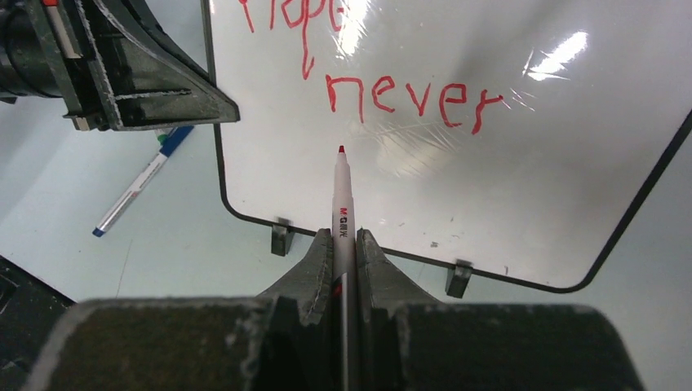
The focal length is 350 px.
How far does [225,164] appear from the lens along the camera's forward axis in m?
0.294

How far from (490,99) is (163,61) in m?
0.210

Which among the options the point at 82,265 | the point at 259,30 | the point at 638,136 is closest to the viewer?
the point at 638,136

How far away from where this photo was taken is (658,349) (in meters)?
0.277

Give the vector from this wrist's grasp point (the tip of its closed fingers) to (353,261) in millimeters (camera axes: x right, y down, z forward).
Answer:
(2, 3, -41)

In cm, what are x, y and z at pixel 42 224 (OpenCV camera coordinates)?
(-30.5, 2.7, 34.5)

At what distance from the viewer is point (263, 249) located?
0.322 meters

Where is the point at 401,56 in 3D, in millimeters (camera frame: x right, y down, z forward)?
(32, -86, 213)

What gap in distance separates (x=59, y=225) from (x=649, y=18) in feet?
1.571

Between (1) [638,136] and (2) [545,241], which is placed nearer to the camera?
(1) [638,136]

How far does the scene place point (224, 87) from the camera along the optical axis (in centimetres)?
25.9

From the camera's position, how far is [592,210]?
0.223 m

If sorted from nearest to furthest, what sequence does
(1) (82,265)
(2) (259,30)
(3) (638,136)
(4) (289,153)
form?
(3) (638,136) < (2) (259,30) < (4) (289,153) < (1) (82,265)

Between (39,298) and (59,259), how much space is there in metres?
0.037

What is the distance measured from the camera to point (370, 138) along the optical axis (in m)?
0.247

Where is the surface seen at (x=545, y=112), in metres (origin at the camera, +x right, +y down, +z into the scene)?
(0.115, -0.050, 0.204)

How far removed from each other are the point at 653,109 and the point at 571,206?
6.9 cm

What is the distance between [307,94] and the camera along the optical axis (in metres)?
0.244

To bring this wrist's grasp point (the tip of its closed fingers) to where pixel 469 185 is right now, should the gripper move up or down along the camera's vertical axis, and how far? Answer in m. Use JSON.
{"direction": "up", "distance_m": 0.025}

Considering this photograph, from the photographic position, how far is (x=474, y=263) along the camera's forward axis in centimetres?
27.2

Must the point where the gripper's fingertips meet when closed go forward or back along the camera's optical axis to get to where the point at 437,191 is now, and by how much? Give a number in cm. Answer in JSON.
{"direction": "forward", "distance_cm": 10.1}

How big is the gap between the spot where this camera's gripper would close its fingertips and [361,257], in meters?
0.040

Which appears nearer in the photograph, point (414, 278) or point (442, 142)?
point (442, 142)

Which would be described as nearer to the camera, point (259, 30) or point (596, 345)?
point (596, 345)

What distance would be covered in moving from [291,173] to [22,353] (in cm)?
29.3

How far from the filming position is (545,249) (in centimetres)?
24.7

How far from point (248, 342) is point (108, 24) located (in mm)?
265
